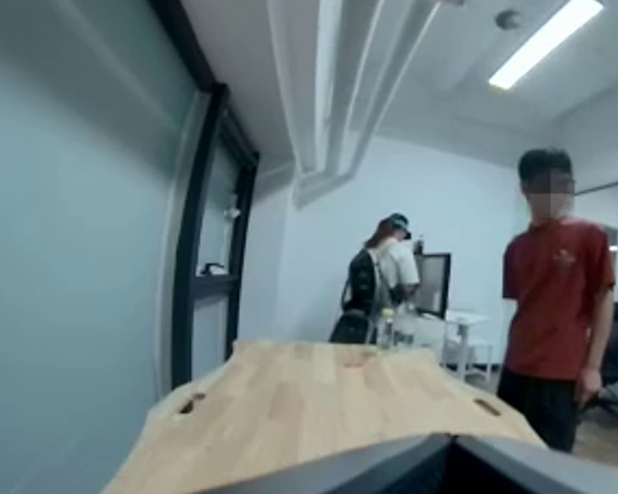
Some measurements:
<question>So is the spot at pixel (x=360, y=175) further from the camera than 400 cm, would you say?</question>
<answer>Nope</answer>
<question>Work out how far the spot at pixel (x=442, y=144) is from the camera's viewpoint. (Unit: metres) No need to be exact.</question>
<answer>~3.46 m</answer>
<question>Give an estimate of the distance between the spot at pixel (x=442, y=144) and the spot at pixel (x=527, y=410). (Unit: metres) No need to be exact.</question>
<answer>~3.22 m</answer>
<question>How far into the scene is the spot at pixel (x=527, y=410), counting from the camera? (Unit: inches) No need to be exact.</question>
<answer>~35 in</answer>
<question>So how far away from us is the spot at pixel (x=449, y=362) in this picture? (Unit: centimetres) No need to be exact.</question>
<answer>~320 cm</answer>
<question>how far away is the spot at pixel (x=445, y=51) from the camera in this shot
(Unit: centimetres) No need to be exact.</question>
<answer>~288 cm</answer>
